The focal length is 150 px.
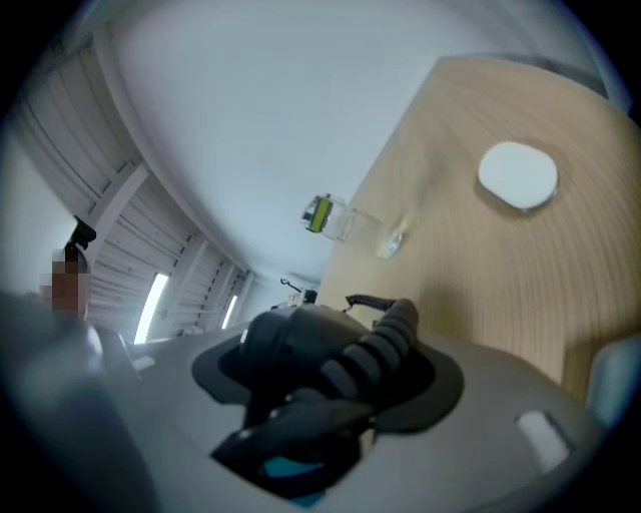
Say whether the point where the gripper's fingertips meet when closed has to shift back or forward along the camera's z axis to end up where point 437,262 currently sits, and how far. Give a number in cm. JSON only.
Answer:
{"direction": "forward", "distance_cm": 4.3}

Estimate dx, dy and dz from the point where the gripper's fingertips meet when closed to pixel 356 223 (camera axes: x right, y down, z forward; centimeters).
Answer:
(5.7, -9.7, 11.7)

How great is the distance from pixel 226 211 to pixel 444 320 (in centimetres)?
168.8

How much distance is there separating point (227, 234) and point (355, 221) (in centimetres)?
218.4

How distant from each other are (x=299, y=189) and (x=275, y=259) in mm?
1611

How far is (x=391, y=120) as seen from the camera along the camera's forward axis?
40.2 centimetres

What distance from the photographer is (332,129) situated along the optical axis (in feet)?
1.630

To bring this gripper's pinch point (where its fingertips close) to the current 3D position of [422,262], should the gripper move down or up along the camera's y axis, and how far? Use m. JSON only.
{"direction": "up", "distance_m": 0.042}

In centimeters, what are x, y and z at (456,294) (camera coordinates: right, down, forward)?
(12.5, 3.8, 11.3)

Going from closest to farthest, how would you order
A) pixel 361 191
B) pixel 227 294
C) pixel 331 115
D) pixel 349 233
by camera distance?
pixel 349 233
pixel 331 115
pixel 361 191
pixel 227 294

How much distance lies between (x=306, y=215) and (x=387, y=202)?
0.224 meters

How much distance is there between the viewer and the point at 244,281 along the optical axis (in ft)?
13.807

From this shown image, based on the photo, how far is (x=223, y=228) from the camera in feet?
5.741

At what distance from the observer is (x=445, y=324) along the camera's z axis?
0.368 feet

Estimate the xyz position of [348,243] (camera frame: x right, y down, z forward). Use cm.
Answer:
(4.0, -1.5, 23.9)

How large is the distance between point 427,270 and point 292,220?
1.130 metres

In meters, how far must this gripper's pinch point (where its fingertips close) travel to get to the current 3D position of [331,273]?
0.575

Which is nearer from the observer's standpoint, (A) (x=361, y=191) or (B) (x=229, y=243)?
(A) (x=361, y=191)

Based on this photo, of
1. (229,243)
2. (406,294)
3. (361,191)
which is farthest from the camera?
(229,243)

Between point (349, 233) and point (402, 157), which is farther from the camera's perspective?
point (402, 157)

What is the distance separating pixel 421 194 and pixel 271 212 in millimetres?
1135

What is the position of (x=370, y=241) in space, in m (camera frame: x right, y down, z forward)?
(0.075, -0.018, 0.233)

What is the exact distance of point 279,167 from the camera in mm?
739

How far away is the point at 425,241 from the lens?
0.589ft

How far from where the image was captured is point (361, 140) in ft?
1.662

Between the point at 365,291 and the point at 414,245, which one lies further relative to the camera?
the point at 365,291

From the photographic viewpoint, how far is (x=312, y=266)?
207.9 cm
